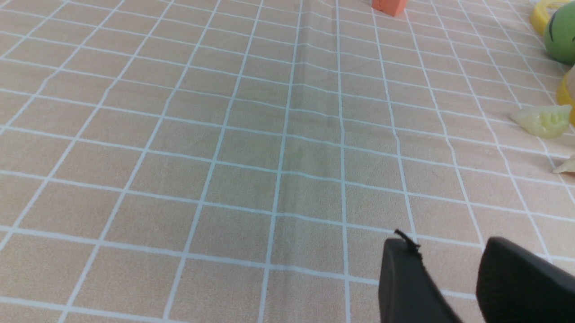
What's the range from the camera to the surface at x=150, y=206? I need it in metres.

About 0.252 metres

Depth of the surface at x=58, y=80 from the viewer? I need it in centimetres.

About 32.4 centimetres

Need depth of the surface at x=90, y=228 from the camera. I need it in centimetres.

About 23.3 centimetres

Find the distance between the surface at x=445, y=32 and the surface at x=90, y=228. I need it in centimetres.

About 52.1 centimetres

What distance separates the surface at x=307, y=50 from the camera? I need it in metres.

About 0.450 metres

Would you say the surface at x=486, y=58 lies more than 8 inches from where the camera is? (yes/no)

Yes

